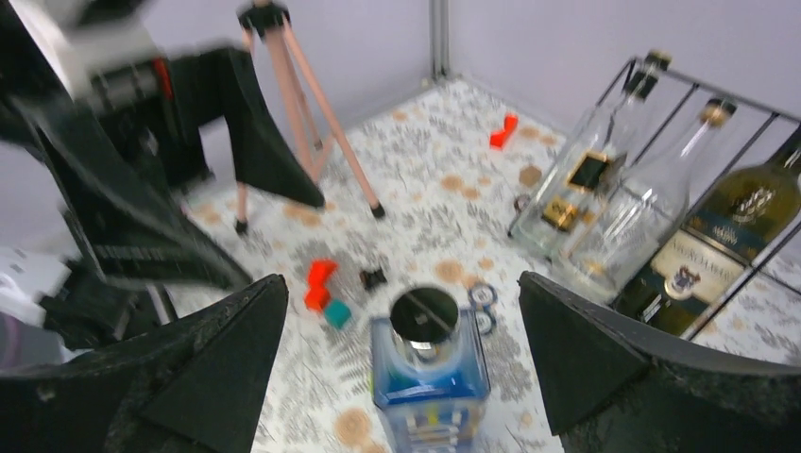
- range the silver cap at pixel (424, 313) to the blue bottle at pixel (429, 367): 0.030 meters
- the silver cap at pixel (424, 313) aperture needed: 0.031 meters
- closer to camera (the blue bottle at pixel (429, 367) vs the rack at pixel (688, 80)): the blue bottle
